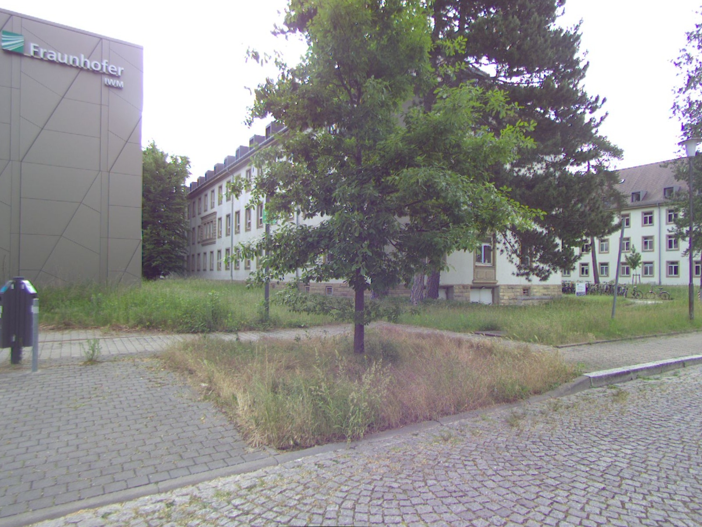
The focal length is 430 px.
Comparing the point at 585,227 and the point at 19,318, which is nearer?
the point at 19,318

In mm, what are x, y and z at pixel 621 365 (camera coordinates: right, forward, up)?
(4402, 7284, -1603)

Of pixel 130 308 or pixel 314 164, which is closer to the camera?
pixel 314 164

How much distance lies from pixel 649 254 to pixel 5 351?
7447 centimetres

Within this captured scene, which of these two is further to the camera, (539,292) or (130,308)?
(539,292)

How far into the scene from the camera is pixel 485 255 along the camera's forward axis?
29.4m

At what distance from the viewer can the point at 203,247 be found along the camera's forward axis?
52204 mm

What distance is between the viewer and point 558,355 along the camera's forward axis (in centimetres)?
683

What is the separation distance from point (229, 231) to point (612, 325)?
126ft

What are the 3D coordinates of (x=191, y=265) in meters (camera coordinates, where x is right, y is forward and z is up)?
(-21.68, 57.46, -0.18)

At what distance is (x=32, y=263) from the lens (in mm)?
14703

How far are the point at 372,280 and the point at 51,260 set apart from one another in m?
13.8

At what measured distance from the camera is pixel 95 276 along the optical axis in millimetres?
15778

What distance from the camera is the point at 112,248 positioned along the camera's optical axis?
1615 cm

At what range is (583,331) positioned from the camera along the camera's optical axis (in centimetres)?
1025

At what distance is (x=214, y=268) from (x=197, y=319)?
39.0 m

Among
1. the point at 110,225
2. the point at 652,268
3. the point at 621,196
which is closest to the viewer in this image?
the point at 110,225

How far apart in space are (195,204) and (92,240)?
137 ft

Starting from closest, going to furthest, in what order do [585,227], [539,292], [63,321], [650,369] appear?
[650,369] < [63,321] < [585,227] < [539,292]

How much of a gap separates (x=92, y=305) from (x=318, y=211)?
8.20m

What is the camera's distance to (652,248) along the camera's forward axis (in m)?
63.5

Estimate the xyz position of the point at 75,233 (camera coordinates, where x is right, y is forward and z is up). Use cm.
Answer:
(-1017, 1543, 105)

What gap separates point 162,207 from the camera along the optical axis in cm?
4637
